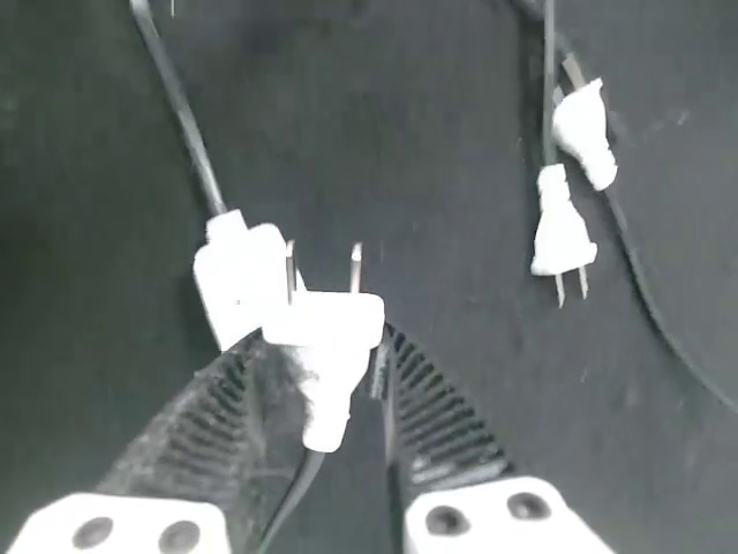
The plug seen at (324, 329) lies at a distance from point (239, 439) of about 28 mm.
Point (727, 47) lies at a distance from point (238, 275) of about 260 mm.
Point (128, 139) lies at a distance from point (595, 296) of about 193 mm.
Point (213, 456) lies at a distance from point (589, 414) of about 191 mm.
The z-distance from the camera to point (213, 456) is 85 mm.
